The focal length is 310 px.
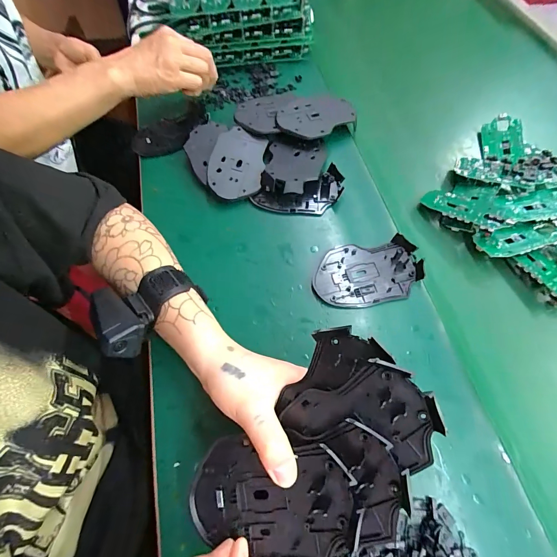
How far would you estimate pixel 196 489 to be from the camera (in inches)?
8.70

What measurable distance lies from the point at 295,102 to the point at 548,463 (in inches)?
18.87

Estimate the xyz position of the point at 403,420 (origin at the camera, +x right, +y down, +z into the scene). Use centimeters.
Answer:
(7.9, 8.9, 19.7)

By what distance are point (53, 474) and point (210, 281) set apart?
207 millimetres

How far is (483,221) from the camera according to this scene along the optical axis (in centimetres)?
34.6

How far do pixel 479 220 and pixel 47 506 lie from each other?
1.553ft

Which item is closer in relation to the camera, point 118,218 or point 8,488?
point 8,488

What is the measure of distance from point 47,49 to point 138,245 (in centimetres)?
54.8

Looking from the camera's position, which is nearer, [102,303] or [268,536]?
[268,536]

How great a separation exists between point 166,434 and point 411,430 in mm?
218

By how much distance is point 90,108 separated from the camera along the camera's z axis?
40.1cm

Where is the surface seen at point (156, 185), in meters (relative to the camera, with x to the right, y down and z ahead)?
(-0.168, -0.128, 0.431)

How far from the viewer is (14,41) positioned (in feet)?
1.622

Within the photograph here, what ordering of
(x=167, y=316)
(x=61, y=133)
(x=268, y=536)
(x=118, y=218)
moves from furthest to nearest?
1. (x=61, y=133)
2. (x=118, y=218)
3. (x=167, y=316)
4. (x=268, y=536)

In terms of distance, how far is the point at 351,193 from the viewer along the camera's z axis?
389 mm

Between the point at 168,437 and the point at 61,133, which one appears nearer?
the point at 168,437

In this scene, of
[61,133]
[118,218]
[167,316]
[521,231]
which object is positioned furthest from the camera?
[61,133]

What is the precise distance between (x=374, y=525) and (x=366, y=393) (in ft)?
0.241

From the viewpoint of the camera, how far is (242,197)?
0.394 meters

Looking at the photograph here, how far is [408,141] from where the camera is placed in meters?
1.058

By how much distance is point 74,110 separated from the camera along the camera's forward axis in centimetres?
39.9

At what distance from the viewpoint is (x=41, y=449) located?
22.3cm

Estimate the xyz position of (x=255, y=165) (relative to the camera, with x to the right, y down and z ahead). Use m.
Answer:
(-0.030, -0.146, 0.405)
